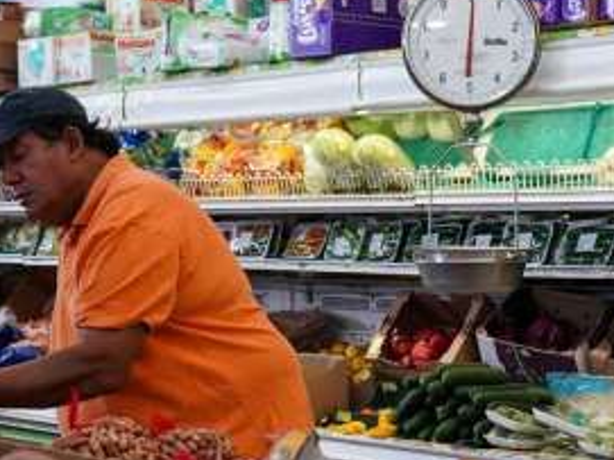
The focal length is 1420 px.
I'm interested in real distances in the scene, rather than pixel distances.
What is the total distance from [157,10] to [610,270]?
2594 mm

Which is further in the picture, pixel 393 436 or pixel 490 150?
pixel 490 150

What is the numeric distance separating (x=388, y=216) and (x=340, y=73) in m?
0.86

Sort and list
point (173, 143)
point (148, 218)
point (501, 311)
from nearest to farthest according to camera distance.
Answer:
point (148, 218) → point (501, 311) → point (173, 143)

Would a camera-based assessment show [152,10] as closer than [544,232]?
No

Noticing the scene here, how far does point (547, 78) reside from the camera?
4554 mm

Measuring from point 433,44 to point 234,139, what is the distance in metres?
1.94

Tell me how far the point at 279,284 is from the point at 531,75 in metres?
2.56

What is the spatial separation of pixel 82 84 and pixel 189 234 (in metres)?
2.87

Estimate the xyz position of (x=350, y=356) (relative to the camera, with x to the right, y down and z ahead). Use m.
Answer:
(0.18, 0.53, 5.92)

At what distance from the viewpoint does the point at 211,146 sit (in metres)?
6.51

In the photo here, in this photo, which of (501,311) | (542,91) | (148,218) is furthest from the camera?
(501,311)

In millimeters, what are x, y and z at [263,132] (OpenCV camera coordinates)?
(-191, -436, 6389)

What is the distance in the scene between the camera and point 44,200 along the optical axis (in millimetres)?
3721

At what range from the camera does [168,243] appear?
3495 mm

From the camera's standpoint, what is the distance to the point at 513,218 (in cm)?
533

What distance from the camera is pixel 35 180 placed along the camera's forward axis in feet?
12.1

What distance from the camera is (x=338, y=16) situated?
524 centimetres

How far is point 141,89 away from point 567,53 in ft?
6.74

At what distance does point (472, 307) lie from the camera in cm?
556

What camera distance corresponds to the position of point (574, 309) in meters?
5.44

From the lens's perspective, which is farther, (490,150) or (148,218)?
(490,150)

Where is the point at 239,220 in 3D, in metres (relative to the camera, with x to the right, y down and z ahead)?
(-0.30, -0.04, 6.39)
